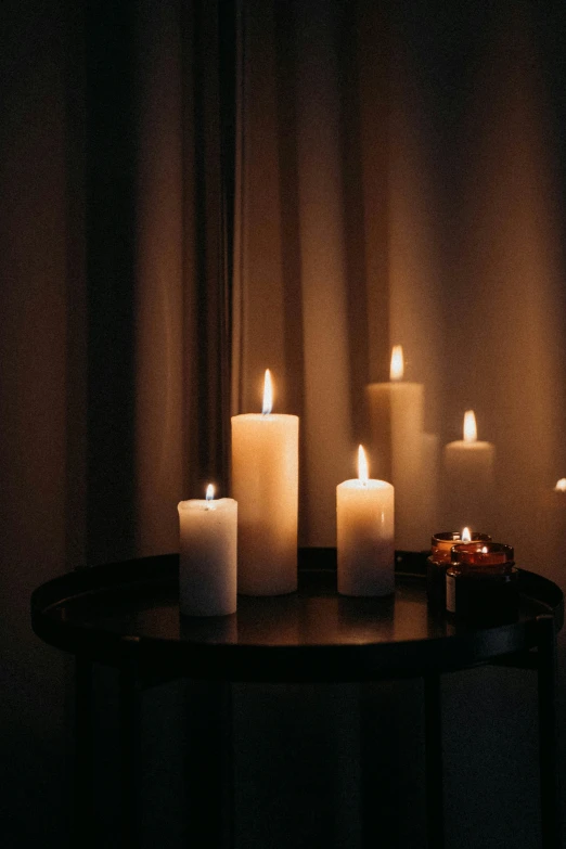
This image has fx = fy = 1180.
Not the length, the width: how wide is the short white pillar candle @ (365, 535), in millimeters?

~49 millimeters

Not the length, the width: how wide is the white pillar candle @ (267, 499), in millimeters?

~54 millimeters

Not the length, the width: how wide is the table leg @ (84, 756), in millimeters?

~15 millimeters

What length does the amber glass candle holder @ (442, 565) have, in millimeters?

~70 millimeters

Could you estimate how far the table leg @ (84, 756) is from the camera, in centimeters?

~104.3 centimeters

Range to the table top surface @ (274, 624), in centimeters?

~96.0 centimeters

